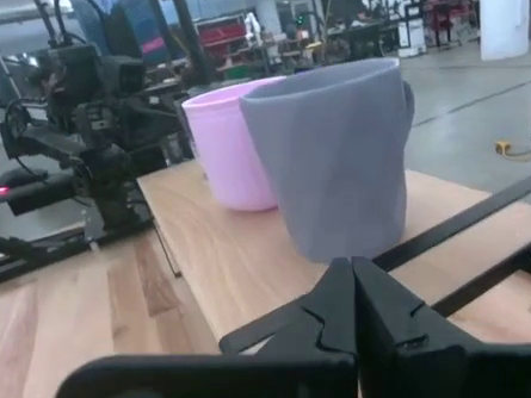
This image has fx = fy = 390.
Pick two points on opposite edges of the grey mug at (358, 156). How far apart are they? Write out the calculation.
Real size: about 7.5 cm
Edges: (272, 187), (406, 140)
Size in the image = sqrt((406 - 272)^2 + (187 - 140)^2) = 142 px
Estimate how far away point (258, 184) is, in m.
0.291
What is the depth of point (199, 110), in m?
0.275
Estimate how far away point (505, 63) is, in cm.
517.8
